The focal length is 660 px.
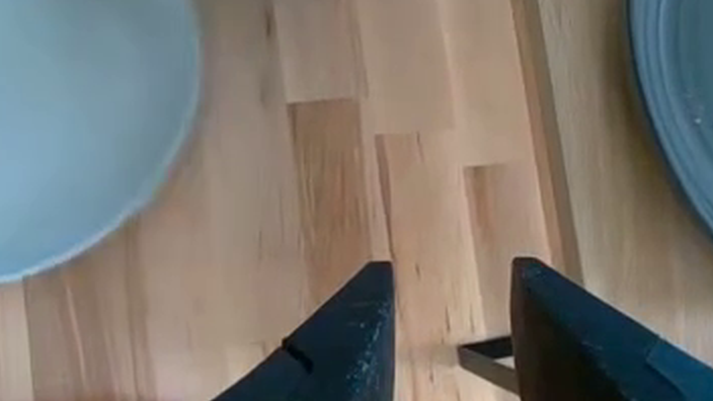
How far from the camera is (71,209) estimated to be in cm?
32.2

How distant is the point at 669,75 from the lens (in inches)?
7.98

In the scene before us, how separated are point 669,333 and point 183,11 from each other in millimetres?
261

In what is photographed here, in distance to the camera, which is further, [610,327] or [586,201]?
[586,201]

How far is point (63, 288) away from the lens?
1.048 ft

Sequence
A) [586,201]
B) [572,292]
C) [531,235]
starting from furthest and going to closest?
1. [531,235]
2. [586,201]
3. [572,292]

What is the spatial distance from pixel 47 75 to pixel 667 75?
10.97 inches

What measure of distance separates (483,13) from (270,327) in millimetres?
209

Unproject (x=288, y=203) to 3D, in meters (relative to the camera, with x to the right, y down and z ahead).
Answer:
(-0.034, 0.001, 0.342)

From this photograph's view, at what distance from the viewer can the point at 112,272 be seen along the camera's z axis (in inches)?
12.75

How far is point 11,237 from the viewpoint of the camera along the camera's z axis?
316mm

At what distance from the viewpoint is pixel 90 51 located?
0.329 metres

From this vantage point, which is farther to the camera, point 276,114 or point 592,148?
point 276,114

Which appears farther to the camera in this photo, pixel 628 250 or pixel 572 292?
pixel 628 250

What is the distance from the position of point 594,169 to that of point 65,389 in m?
0.258

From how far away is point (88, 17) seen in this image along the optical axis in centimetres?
33.0

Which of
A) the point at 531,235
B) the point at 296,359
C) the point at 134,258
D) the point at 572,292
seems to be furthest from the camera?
the point at 531,235

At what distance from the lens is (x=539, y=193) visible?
1.203ft

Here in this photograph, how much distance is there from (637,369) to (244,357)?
28.4 cm

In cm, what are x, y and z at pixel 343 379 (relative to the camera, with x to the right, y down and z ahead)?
(-0.1, 1.8, 6.7)

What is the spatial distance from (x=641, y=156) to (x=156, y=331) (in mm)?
235

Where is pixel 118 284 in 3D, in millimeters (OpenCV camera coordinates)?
(-114, 40, 324)

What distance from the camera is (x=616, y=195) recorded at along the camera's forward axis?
0.213 meters
